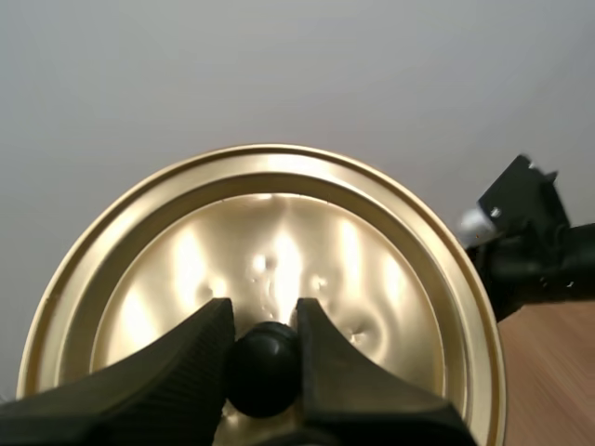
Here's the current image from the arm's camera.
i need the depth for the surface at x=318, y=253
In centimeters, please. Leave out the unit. 14.7
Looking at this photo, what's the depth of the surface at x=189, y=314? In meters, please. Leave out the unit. 0.140
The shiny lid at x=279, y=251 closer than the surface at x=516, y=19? yep
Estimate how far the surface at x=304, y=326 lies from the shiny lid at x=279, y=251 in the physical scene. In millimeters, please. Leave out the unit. 52
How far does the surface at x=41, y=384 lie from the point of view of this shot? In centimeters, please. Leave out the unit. 12.7
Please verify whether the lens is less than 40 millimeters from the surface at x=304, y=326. nope
